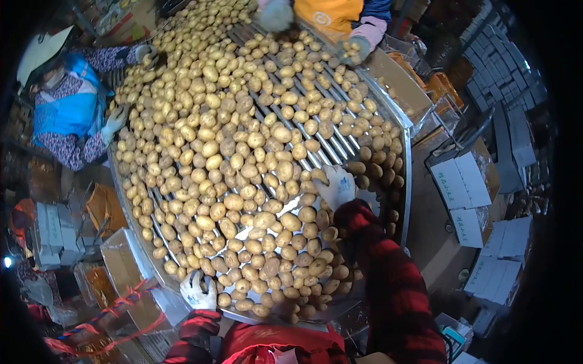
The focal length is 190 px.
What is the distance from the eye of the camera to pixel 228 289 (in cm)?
49.1

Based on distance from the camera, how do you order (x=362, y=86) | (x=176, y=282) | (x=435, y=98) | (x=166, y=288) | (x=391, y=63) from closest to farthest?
(x=166, y=288) → (x=176, y=282) → (x=362, y=86) → (x=391, y=63) → (x=435, y=98)

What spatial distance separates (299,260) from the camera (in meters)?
0.500

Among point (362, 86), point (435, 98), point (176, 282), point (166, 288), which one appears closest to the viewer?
point (166, 288)

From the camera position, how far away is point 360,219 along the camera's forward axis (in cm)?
39.6

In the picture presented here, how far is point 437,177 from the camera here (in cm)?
112.2

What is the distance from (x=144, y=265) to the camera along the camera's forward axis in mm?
458

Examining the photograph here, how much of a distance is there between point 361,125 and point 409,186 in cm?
25.4

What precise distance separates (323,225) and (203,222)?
33.5 centimetres

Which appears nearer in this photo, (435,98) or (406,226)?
(406,226)

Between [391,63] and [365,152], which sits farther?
[391,63]

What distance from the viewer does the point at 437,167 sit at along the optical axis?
112.8 centimetres

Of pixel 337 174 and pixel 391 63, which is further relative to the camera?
pixel 391 63

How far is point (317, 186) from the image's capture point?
497mm

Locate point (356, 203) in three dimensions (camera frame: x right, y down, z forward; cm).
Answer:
(15.5, 5.1, 42.3)

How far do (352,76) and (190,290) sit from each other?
0.870m

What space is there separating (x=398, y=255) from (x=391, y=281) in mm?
53

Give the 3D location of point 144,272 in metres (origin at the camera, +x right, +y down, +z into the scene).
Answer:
(-0.541, 0.342, 0.473)

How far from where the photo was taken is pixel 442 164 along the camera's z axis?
3.545ft

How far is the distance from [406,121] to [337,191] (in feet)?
1.353

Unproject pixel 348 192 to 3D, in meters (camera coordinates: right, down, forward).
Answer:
(0.141, 0.025, 0.450)

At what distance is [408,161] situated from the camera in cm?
54.3

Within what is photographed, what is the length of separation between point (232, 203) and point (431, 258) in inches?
71.65
